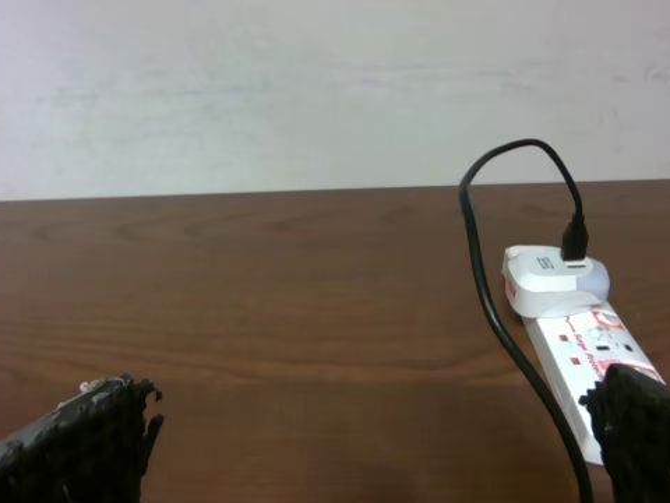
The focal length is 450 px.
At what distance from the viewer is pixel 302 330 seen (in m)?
0.378

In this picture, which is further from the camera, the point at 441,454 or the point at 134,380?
the point at 134,380

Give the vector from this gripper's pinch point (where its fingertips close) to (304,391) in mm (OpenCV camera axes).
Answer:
(-26, 64, 226)

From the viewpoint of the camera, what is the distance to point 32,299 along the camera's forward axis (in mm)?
459

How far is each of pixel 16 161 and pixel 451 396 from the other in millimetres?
678

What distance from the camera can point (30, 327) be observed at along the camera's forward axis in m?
0.420

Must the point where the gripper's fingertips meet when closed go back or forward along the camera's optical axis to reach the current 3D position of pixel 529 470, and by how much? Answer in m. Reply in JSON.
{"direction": "forward", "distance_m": 0.157}

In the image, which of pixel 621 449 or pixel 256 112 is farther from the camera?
pixel 256 112

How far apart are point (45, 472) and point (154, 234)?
523 mm

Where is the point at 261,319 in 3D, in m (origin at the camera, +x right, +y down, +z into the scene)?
(-0.063, 0.059, 0.397)

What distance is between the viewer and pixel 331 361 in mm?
344

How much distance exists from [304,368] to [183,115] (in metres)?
0.408

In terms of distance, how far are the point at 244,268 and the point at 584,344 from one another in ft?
1.038

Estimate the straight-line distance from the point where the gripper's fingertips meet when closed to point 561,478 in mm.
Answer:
214

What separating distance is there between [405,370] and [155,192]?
0.485m

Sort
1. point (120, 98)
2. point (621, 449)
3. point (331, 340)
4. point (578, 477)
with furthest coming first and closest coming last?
point (120, 98)
point (331, 340)
point (578, 477)
point (621, 449)

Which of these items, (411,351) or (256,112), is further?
(256,112)

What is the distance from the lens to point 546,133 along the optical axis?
55.8 cm

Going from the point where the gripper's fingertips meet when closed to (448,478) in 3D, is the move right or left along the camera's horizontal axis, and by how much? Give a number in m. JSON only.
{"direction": "right", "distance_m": 0.060}

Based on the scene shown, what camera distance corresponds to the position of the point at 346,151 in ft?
1.963

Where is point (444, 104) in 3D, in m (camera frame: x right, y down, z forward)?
(0.136, -0.183, 0.555)

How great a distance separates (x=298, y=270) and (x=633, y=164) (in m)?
0.457

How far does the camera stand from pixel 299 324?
38.4 centimetres

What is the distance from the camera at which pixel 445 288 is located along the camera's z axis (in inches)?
15.94

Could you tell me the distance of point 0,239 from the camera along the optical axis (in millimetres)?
589

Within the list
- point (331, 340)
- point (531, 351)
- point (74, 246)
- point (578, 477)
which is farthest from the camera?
point (74, 246)

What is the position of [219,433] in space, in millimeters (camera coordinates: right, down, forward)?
(-74, 118, 298)
